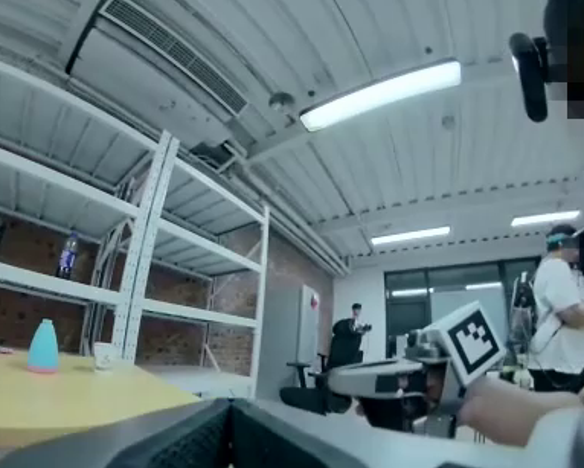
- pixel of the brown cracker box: no brown cracker box in view
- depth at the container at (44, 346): 0.31 metres
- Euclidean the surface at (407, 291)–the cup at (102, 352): 5.41 metres
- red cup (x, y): can't see any red cup
